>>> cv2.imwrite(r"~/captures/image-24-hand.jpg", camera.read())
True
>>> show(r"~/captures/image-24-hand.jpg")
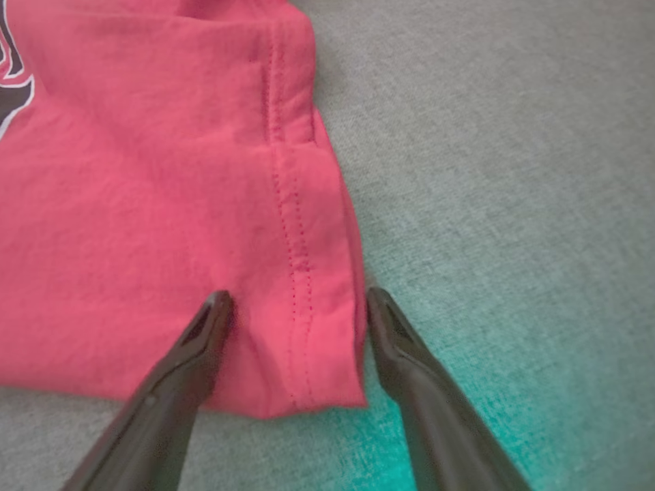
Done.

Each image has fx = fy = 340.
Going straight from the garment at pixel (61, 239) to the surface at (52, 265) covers 9 millimetres.
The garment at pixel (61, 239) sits 102 millimetres from the camera.
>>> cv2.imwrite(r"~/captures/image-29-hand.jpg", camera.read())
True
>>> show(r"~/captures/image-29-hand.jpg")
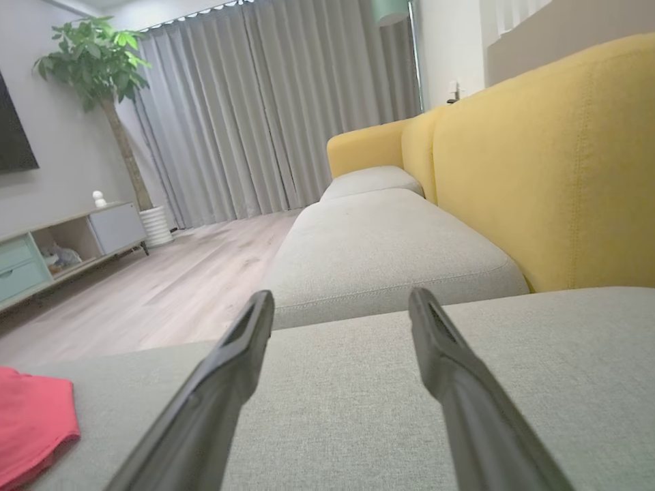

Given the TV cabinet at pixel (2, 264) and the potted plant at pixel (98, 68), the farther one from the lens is the potted plant.
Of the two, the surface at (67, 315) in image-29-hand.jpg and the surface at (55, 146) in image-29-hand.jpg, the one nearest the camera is the surface at (67, 315) in image-29-hand.jpg.
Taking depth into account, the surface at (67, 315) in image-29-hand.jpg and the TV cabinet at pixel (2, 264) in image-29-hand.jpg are 428 millimetres apart.
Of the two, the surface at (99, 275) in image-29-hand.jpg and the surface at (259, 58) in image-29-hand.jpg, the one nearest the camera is the surface at (99, 275) in image-29-hand.jpg.
